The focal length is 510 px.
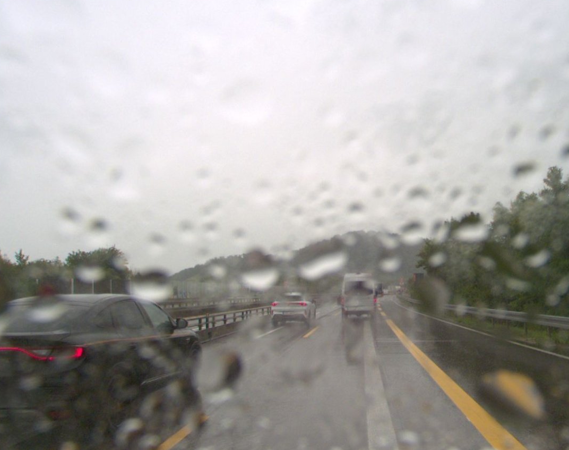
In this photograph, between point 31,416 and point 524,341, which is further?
point 524,341

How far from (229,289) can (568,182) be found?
16069 mm

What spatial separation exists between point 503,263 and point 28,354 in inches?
1214

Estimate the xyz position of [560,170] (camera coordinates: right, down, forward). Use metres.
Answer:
(12.72, -2.44, 22.53)

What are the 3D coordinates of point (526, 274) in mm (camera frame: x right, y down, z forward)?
(13336, 2647, 26566)

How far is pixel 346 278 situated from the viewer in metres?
28.1

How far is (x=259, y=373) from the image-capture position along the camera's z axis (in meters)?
9.87

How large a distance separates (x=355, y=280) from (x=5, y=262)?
5359 cm

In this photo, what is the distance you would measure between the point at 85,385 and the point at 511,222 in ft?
84.1

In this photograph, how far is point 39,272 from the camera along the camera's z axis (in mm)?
65141

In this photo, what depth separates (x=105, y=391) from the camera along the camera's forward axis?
17.2 ft

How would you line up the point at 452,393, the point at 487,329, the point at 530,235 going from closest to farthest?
the point at 452,393, the point at 487,329, the point at 530,235

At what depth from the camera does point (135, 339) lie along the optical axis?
622cm

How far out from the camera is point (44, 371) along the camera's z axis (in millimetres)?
4792

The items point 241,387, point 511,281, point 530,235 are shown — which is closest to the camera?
point 241,387

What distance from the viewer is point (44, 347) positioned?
4.81 meters

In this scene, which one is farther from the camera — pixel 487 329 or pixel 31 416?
pixel 487 329

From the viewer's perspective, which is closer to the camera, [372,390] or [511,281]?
[372,390]

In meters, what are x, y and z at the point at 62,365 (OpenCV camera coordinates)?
(-1.91, 1.25, 4.72)

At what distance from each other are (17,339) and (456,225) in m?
57.9

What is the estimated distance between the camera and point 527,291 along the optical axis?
26.4 metres

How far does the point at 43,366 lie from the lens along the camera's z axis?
4675mm

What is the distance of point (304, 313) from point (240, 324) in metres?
3.17
